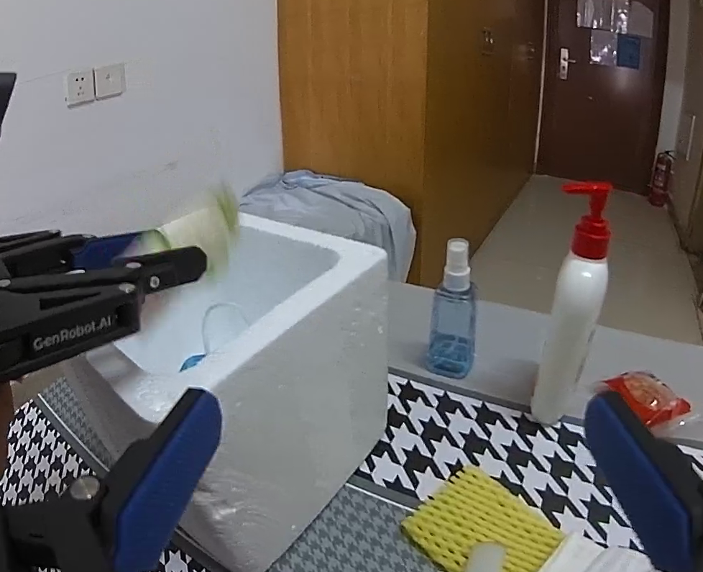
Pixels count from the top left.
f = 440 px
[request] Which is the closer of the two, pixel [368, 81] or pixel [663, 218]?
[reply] Pixel [368, 81]
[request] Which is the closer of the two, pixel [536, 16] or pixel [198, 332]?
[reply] Pixel [198, 332]
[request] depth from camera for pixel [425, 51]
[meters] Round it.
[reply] About 1.2 meters
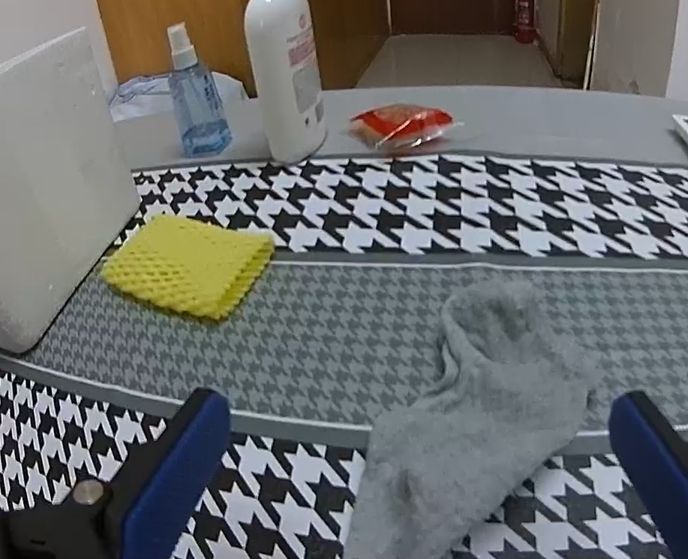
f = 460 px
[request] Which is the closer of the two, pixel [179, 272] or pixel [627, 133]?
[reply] Pixel [179, 272]
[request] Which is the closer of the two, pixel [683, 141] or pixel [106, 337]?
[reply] Pixel [106, 337]
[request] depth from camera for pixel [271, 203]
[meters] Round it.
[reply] About 0.3 meters
